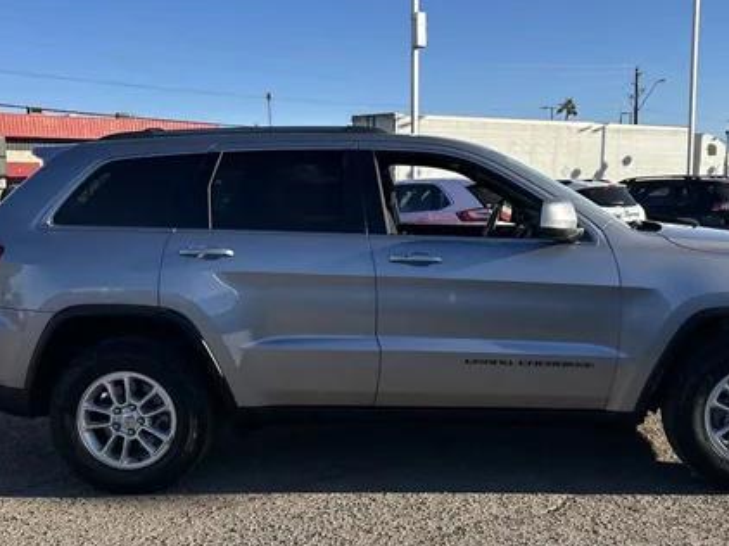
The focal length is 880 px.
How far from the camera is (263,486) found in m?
4.69

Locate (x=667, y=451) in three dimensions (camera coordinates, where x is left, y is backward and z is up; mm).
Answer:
(-1796, -5098, -1059)

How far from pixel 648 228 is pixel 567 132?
119ft

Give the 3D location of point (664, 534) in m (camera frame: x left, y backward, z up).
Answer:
(-1.37, -3.91, -1.19)

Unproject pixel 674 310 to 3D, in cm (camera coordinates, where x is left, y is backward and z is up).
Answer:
(-155, -432, -19)

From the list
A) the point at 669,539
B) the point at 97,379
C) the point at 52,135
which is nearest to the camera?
the point at 669,539

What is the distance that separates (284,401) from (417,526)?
0.96 meters

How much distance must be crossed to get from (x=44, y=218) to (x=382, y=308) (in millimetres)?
1860

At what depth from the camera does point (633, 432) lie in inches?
216

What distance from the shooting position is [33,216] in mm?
4720

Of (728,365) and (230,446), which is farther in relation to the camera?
(230,446)

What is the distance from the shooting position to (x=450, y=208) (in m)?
11.1

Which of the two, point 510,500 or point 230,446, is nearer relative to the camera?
point 510,500

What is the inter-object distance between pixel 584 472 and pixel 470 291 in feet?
4.20

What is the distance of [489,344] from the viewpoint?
4389mm

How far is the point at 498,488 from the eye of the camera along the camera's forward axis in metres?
4.55

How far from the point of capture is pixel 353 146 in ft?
15.4

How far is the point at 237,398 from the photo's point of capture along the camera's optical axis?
4532 millimetres

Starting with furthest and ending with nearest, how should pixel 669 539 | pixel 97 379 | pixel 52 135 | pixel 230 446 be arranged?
pixel 52 135, pixel 230 446, pixel 97 379, pixel 669 539

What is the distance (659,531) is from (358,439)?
6.82 ft

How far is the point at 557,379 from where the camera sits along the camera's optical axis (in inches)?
173

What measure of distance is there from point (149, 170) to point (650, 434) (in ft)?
11.2
